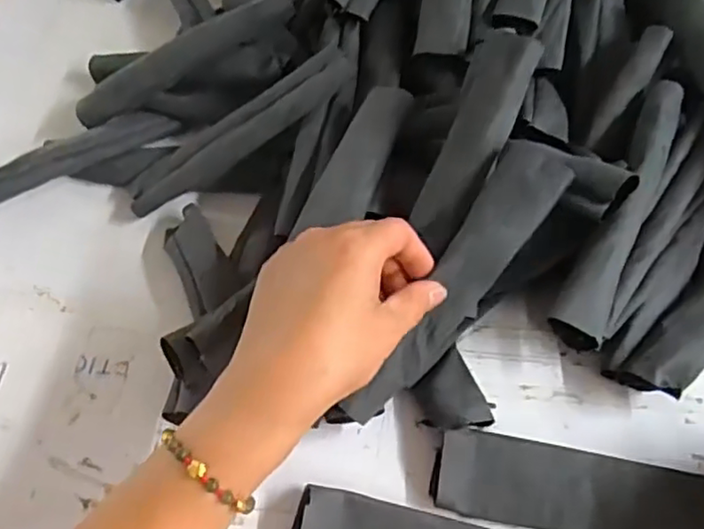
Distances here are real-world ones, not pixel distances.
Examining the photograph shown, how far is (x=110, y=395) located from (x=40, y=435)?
1.75 inches

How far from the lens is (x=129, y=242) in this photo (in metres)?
0.47

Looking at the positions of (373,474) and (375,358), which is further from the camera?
(373,474)

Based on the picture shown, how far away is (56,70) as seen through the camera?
1.892 feet

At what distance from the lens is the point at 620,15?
44.9 centimetres

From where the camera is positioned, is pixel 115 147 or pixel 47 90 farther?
pixel 47 90

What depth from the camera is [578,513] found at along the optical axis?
13.72 inches

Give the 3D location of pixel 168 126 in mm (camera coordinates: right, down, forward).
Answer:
(-147, -111, 514)

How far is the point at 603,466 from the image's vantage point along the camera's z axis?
14.43 inches

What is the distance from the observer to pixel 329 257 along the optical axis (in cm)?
30.0

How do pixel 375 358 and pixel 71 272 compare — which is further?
pixel 71 272

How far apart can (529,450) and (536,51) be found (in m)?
0.23

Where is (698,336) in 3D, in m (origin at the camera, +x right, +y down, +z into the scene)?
(0.205, 0.043, 0.380)

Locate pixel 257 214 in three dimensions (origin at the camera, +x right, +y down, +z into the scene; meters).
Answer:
(-0.069, -0.037, 0.468)

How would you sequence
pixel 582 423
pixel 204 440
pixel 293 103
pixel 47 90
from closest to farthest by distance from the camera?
pixel 204 440 < pixel 582 423 < pixel 293 103 < pixel 47 90

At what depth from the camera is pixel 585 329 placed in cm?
33.7

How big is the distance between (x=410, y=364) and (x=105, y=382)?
0.19 meters

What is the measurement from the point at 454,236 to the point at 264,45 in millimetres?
227

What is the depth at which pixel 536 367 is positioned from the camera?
41.5 cm

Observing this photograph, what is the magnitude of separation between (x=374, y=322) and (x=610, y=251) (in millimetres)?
143

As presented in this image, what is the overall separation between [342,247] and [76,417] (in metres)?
0.21

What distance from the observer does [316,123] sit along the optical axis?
44.2 cm

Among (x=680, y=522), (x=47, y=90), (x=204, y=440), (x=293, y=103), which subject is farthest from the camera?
(x=47, y=90)
